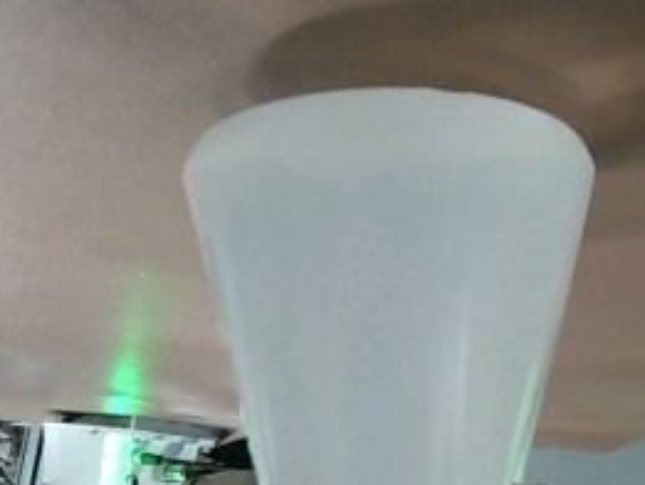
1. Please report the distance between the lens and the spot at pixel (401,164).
13.5 cm.
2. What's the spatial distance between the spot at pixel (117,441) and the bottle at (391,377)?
117.1 cm.
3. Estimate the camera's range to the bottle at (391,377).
13.4 cm.
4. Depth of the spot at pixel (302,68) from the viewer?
15.1 cm.
